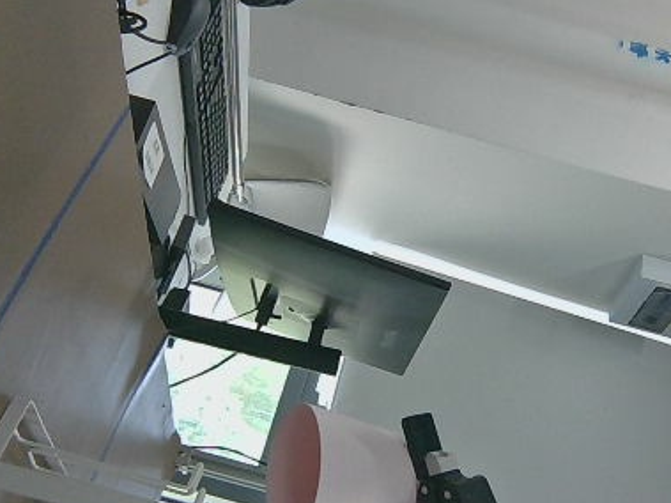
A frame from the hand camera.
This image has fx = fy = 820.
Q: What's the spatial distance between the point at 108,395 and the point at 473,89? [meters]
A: 1.78
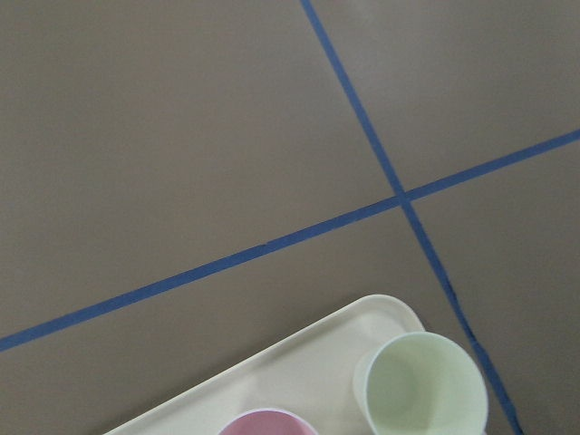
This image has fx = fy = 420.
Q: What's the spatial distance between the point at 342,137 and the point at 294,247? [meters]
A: 0.12
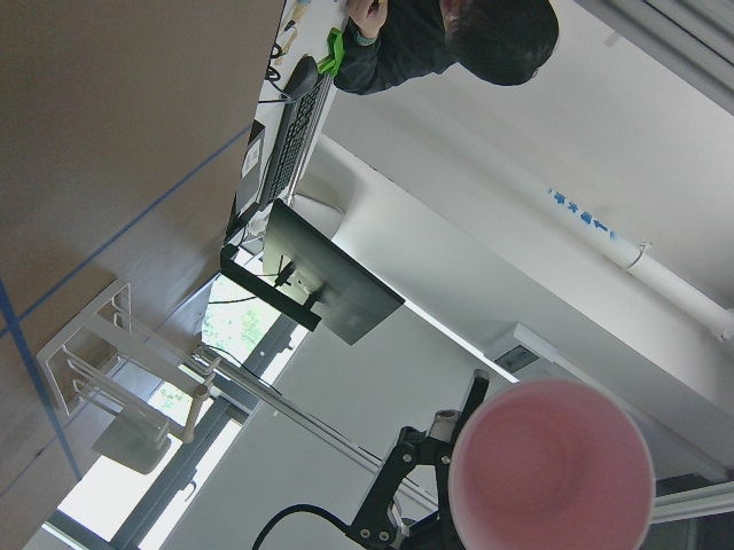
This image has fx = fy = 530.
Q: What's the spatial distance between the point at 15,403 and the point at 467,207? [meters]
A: 2.08
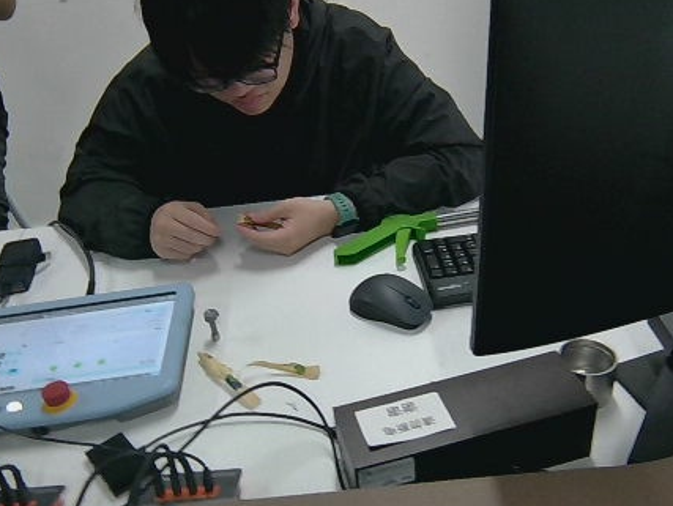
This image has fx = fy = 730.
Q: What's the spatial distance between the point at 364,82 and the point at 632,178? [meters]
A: 0.62
